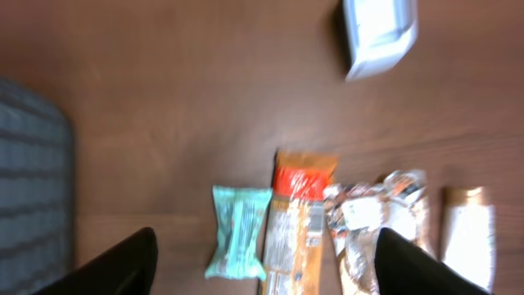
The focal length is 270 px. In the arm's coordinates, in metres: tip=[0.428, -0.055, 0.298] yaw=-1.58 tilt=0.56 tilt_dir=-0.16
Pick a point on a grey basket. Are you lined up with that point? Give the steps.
Grey basket: pixel (37, 206)
Spot straight below the gripper: (243, 191)
Error right in the image ~ -0.230 m
Error up in the image ~ -0.013 m
Image right, in the arm's axes = (cos(yaw), sin(yaw)) = (cos(-1.58), sin(-1.58)) = (-0.009, -1.000)
Image up, in the arm's axes = (-sin(yaw), cos(yaw)) = (1.000, -0.009)
Move = error right * image right + error up * image up = -0.230 * (-0.009, -1.000) + (-0.013) * (1.000, -0.009) = (-0.011, 0.230) m
New position = tip + move = (0.428, -0.055) + (-0.011, 0.230) = (0.417, 0.175) m
Length of the move = sqrt((-0.011)**2 + 0.230**2) = 0.230 m
Lined up (within 0.02 m)? 0.230 >= 0.02, so no
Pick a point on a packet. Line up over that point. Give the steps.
Packet: pixel (241, 203)
Spot straight below the gripper: (243, 191)
Error right in the image ~ -0.003 m
Error up in the image ~ -0.017 m
Image right, in the arm's axes = (cos(yaw), sin(yaw)) = (cos(-1.58), sin(-1.58)) = (-0.009, -1.000)
Image up, in the arm's axes = (-sin(yaw), cos(yaw)) = (1.000, -0.009)
Move = error right * image right + error up * image up = -0.003 * (-0.009, -1.000) + (-0.017) * (1.000, -0.009) = (-0.017, 0.003) m
New position = tip + move = (0.428, -0.055) + (-0.017, 0.003) = (0.411, -0.052) m
Length of the move = sqrt((-0.017)**2 + 0.003**2) = 0.017 m
Lined up before the move (within 0.02 m)? 0.017 < 0.02, so yes
